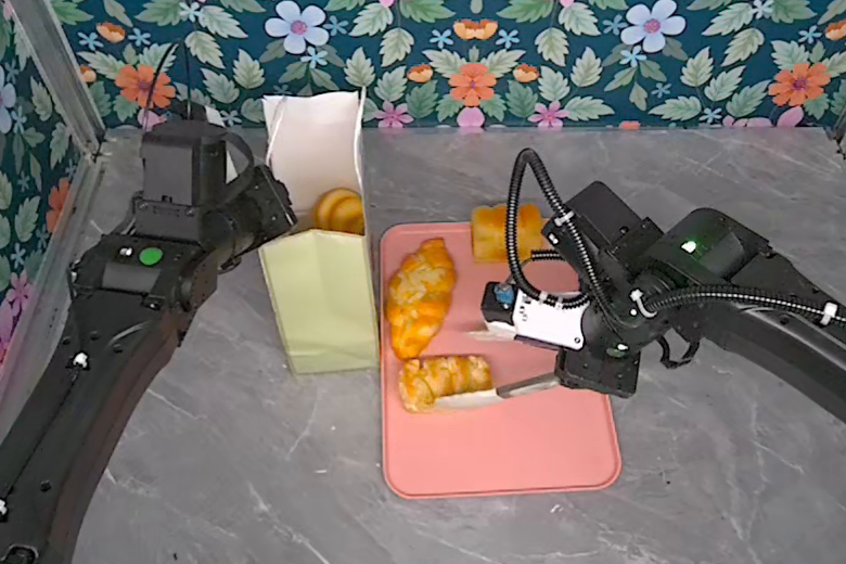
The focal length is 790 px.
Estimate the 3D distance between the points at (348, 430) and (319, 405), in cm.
4.7
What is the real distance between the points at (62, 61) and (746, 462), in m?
1.05
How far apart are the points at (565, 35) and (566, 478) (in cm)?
60.5
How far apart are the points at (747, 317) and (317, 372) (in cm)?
59.3
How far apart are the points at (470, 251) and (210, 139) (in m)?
0.52
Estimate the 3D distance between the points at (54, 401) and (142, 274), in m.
0.11
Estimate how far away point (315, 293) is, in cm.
84.4
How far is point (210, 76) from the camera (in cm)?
119.0
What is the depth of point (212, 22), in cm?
111.2
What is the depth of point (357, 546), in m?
0.86
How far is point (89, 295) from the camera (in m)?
0.54
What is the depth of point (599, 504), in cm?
87.9
